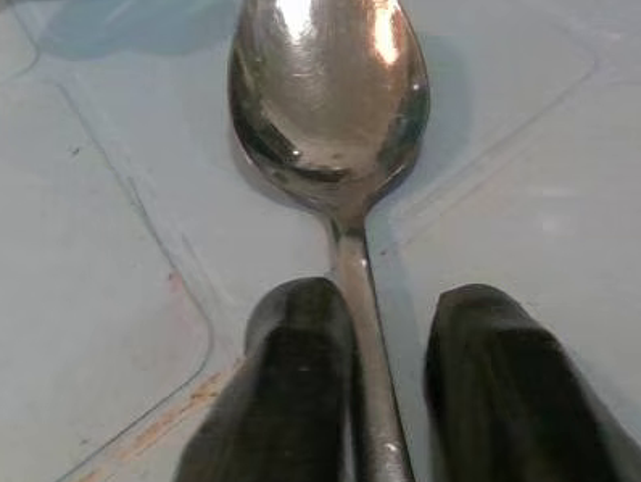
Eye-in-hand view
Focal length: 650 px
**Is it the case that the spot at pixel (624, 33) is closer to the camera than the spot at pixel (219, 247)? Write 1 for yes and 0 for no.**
0

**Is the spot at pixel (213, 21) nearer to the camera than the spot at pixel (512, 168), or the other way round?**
spot at pixel (512, 168)

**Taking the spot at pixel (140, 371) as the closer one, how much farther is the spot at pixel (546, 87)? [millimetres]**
37

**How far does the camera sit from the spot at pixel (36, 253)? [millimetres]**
125

